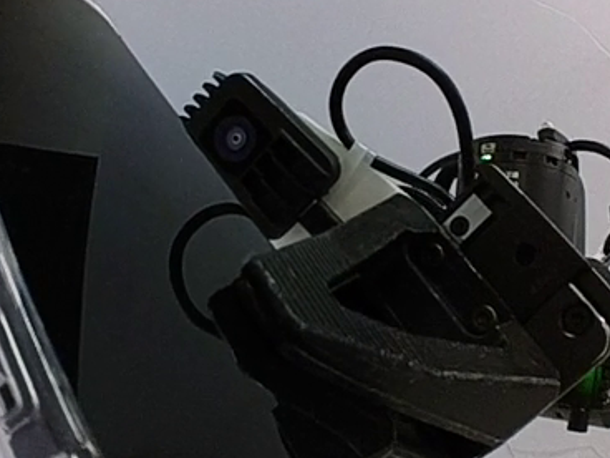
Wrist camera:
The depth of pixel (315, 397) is 9 centimeters.
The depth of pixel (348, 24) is 71 centimeters.
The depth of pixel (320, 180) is 18 centimeters.
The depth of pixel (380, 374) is 9 centimeters.
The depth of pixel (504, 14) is 65 centimeters.
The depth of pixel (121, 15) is 79 centimeters.
